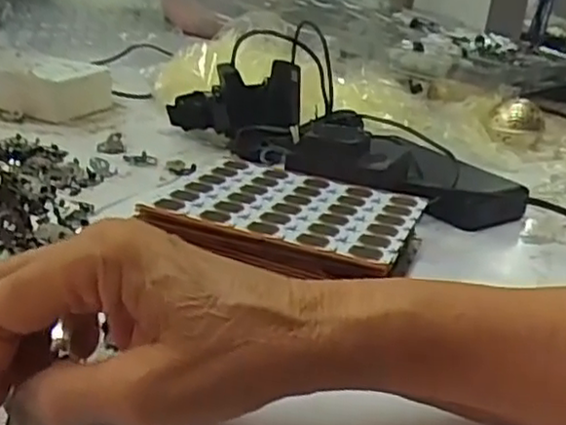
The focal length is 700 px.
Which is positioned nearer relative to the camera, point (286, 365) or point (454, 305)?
point (286, 365)

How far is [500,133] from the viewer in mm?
688

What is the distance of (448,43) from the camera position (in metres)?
0.83

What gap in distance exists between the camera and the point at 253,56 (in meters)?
0.73

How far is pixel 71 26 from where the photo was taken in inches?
40.50

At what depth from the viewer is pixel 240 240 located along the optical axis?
1.289 ft

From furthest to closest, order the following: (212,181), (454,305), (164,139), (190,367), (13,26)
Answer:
(13,26) > (164,139) > (212,181) > (454,305) > (190,367)

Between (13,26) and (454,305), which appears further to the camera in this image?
(13,26)

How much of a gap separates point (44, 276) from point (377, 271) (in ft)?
0.61

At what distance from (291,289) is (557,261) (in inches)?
11.47

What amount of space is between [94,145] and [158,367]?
417 mm

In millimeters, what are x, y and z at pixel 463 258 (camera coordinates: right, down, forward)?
(122, 31, 478)

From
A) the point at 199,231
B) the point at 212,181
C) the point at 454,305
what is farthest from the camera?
the point at 212,181

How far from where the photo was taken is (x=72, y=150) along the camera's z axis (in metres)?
0.59

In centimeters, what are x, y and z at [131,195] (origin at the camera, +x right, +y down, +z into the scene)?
(-11.2, -1.3, 51.6)

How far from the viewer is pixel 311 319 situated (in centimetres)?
24.5

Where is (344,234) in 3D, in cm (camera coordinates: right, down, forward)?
(3.5, 1.2, 39.9)

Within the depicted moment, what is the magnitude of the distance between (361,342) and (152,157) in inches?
14.94

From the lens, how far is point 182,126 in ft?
2.20

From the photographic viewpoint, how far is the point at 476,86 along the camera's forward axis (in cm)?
73.5

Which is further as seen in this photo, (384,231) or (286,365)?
(384,231)

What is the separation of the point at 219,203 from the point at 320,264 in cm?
8.0

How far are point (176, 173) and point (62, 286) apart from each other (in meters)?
0.33
